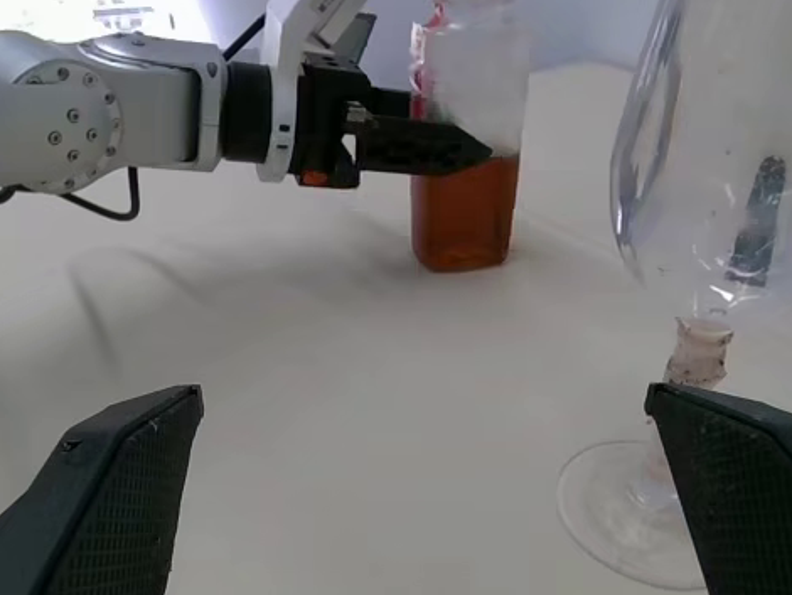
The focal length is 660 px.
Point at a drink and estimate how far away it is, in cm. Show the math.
Location: (465, 213)
Edge pixels: (412, 214), (513, 214)
Size in the image = 513 - 412 = 101 px
Physical size ≈ 5.8 cm
Distance from the camera = focal length × physical size / size in the image = 660 × 5.8 / 101 = 37.9 cm
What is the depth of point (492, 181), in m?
0.362
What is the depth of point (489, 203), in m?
0.368
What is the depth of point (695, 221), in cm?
15.4
